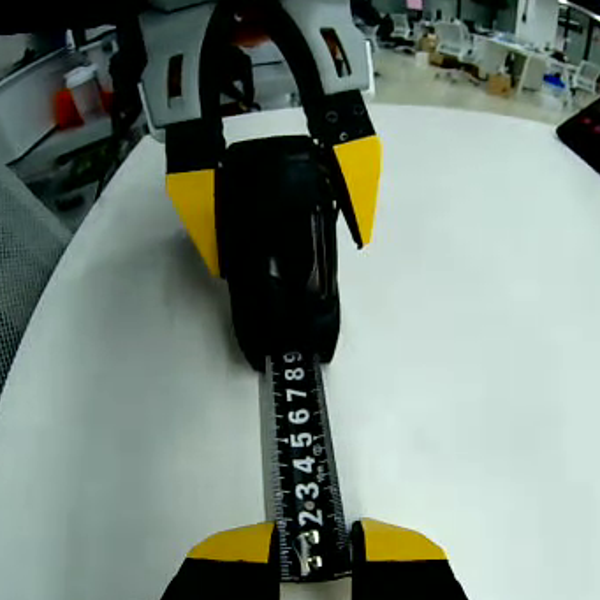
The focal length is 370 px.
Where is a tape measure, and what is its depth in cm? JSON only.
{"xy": [310, 523], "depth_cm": 11.1}
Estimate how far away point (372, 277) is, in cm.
20.4
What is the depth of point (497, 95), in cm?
278.9
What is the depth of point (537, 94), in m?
2.983
